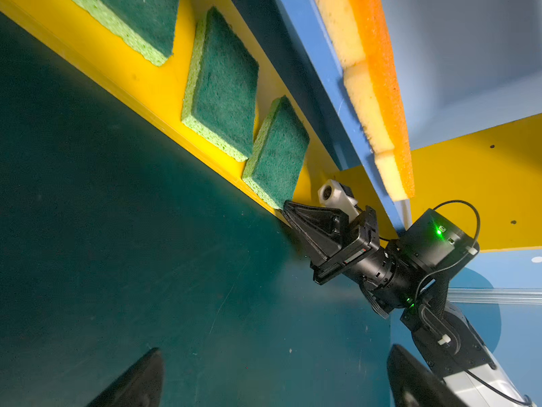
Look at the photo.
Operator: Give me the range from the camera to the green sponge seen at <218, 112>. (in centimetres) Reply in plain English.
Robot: The green sponge seen at <218, 112> lies at roughly 19.9 cm from the camera.
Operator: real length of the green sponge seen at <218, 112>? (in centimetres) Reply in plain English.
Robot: The actual length of the green sponge seen at <218, 112> is close to 11.4 cm.
